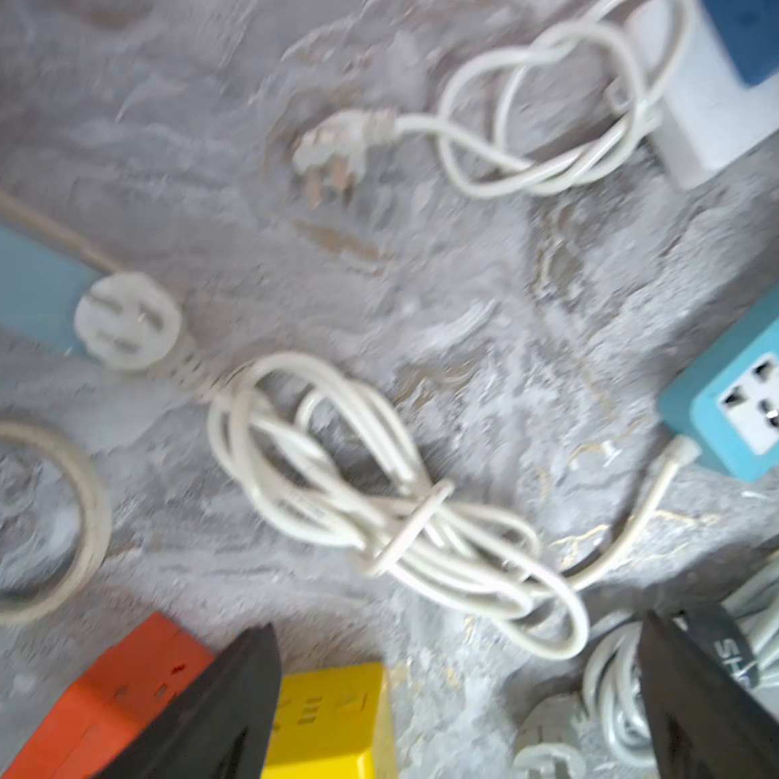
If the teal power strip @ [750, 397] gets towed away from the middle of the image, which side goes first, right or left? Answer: Right.
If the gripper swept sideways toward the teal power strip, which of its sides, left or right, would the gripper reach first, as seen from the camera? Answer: Left.
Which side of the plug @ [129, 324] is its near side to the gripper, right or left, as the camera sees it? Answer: Right.
